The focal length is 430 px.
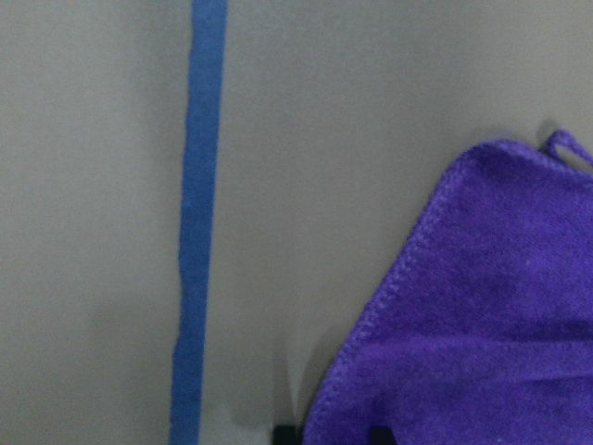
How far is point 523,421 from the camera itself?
0.162 metres

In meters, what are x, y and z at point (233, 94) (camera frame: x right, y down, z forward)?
(-0.020, -0.039, 0.133)

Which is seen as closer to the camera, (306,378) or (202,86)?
(202,86)

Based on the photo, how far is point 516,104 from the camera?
0.146 meters

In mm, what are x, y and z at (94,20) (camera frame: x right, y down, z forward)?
(-59, -58, 125)

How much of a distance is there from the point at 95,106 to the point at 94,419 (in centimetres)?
10.4

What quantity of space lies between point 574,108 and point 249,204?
117 mm

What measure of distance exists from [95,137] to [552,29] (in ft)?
0.499

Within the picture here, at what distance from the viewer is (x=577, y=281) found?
0.514 feet

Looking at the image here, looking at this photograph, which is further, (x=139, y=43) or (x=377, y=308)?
(x=377, y=308)

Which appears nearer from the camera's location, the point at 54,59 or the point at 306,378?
the point at 54,59

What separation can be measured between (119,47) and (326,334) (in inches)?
4.47

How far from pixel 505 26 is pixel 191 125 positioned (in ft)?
0.352

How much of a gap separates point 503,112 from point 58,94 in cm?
14.2

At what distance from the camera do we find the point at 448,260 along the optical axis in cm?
15.0

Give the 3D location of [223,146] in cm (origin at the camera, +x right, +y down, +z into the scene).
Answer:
(-2.3, -2.3, 13.6)

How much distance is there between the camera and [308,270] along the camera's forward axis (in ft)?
0.479

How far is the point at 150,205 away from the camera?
0.445ft

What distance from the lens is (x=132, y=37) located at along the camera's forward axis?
4.99 inches

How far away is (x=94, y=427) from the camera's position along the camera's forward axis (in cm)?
14.6

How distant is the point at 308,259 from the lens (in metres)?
0.145
